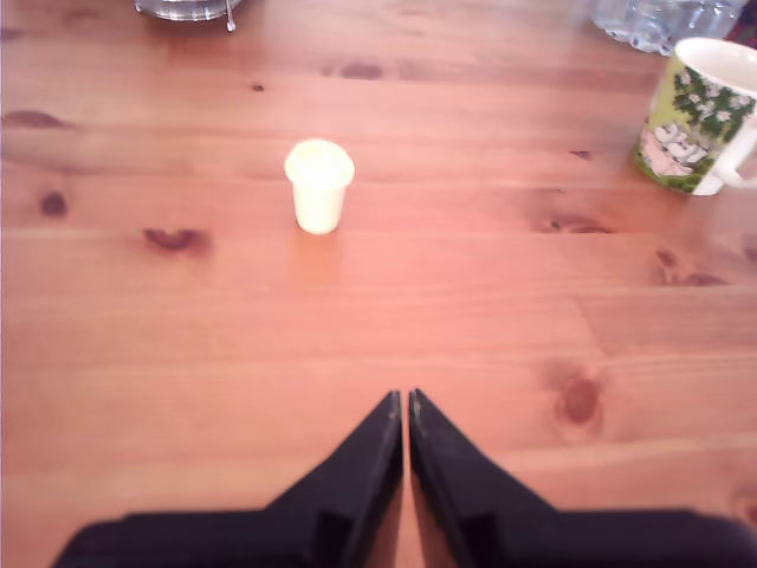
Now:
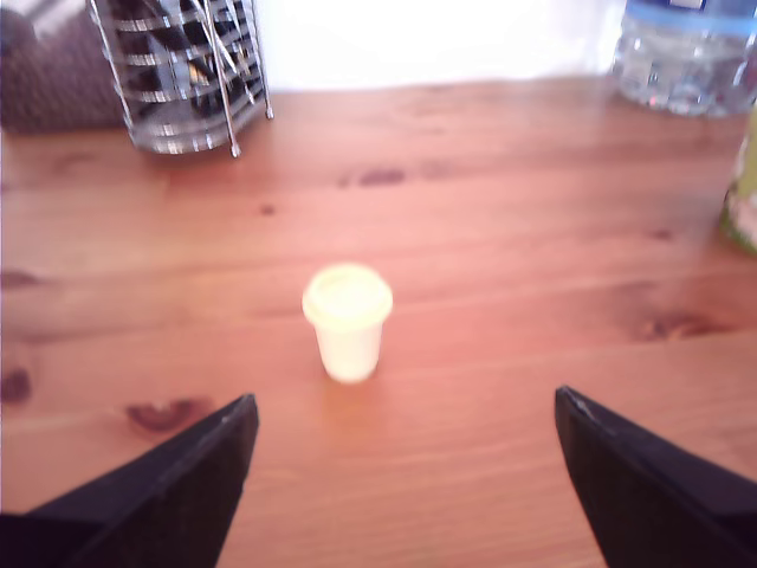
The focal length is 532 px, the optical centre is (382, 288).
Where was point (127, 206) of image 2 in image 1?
[132, 66]
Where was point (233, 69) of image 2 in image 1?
out of view
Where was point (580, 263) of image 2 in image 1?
[512, 168]
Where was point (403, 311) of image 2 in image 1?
[364, 187]
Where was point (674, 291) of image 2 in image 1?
[577, 199]
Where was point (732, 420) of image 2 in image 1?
[585, 290]
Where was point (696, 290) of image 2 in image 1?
[594, 200]
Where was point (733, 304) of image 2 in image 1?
[618, 214]
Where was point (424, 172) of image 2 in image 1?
[400, 71]
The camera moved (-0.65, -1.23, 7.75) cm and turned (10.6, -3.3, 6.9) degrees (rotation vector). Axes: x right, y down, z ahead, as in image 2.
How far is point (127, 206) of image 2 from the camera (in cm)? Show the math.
Match in image 1: (132, 66)
Lens distortion: small
Without the rotation = (132, 66) rotated by (-10.6, 3.3, -6.9) degrees = (163, 205)
Shift in x = 163 - 127 = 36 px
Pixels from centre = 163 - 382 = -219 px
Depth = (focal length * move right - pixels from centre * move ahead) / shift = (532 * (-0.65) - (-219) * 7.75) / 36 = (-345.8 - (-1697.25)) / 36 = 1351.45 / 36 = 37.5 cm
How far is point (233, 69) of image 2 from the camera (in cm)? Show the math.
Match in image 1: out of view, so can't triangulate
Depth by eye ≈ 43.4 cm
